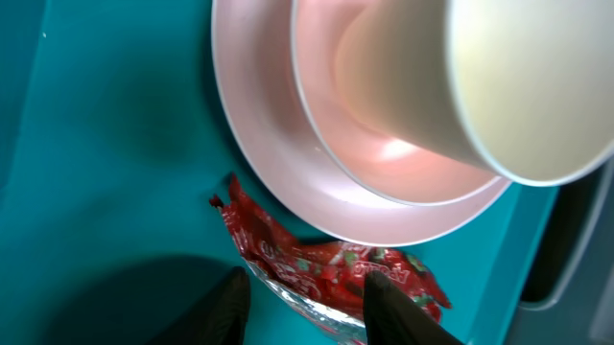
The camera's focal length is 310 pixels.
**Question:** distance from camera to the red-and-silver foil wrapper at pixel (330, 270)? Use centimeters.
**Answer:** The red-and-silver foil wrapper at pixel (330, 270) sits about 14.7cm away.

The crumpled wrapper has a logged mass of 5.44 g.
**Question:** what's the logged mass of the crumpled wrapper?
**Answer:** The wrapper's logged mass is 5.44 g.

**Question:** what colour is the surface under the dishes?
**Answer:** Teal blue

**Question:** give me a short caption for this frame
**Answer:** Gripper over wrapper beside stacked dishes

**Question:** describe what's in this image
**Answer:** A dark two-fingered gripper is over a crumpled red and silver wrapper, next to stacked pink dishes with a cream-coloured piece on top, on a teal surface.

**Question:** How far is it from the red-and-silver foil wrapper at pixel (330, 270) over to the pale pink plate at pixel (259, 164)? Use centimeters.
**Answer:** My estimate is 6.1cm.

**Question:** Does the pale pink plate at pixel (259, 164) lie farther from the camera than the pink bowl at pixel (385, 152)? Reply YES or NO.
**Answer:** NO

